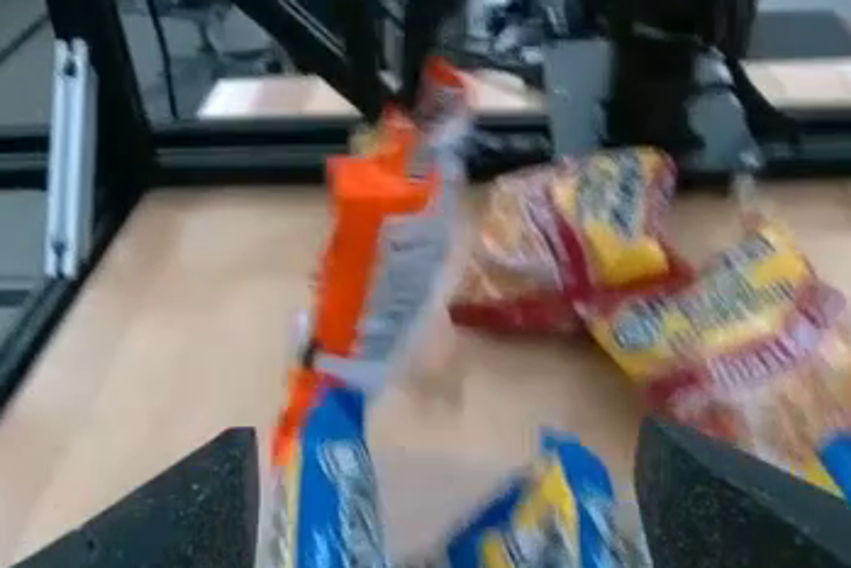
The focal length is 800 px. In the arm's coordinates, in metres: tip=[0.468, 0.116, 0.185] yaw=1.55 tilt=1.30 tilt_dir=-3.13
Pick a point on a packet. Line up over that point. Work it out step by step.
Packet: pixel (569, 252)
Spot straight below the gripper: below the picture
Error right in the picture ~ 0.077 m
Error up in the picture ~ 0.273 m
Picture right, in the arm's axes = (cos(yaw), sin(yaw)) = (cos(1.55), sin(1.55)) = (0.021, 1.000)
Picture up, in the arm's axes = (-sin(yaw), cos(yaw)) = (-1.000, 0.021)
Move = error right * picture right + error up * picture up = 0.077 * (0.021, 1.000) + 0.273 * (-1.000, 0.021) = (-0.271, 0.083) m
Target = tip + move = (0.468, 0.116) + (-0.271, 0.083) = (0.197, 0.199) m
Distance to move = sqrt((-0.271)**2 + 0.083**2) = 0.283 m
Lined up to begin with (within 0.02 m)? 0.283 >= 0.02, so no
